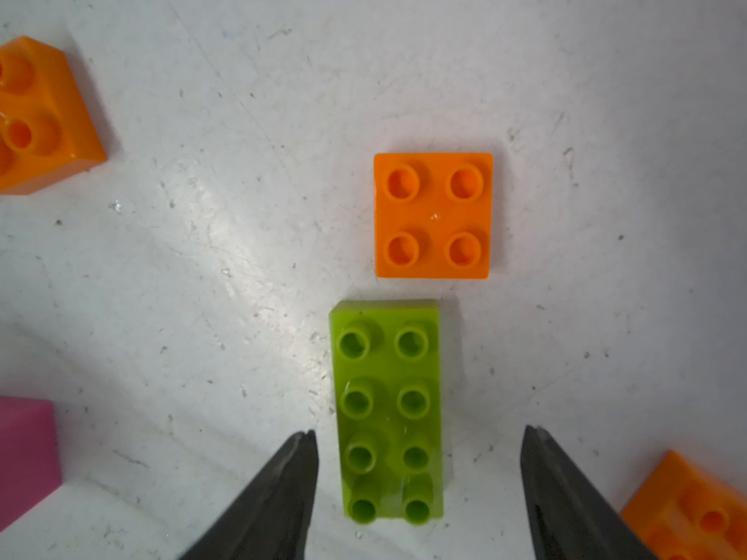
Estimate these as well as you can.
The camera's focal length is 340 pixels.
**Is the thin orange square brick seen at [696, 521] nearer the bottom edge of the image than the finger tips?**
yes

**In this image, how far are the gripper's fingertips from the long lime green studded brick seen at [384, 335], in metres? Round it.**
0.03

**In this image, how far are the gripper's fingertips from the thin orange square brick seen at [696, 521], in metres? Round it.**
0.08

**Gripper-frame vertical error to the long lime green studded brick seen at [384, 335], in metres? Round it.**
0.03 up

